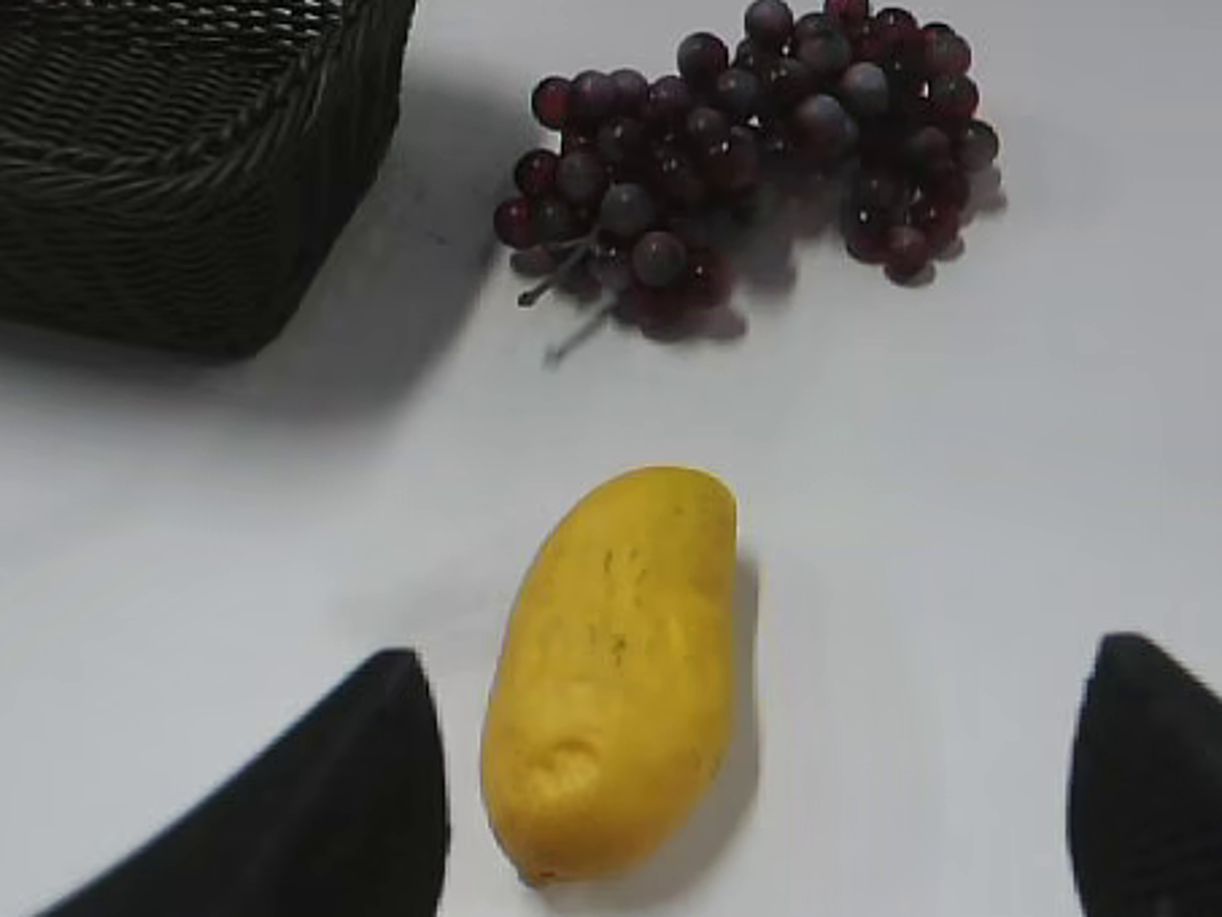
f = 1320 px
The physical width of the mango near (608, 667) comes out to 6 centimetres.
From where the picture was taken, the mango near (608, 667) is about 32 centimetres away.
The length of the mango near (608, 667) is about 11 centimetres.
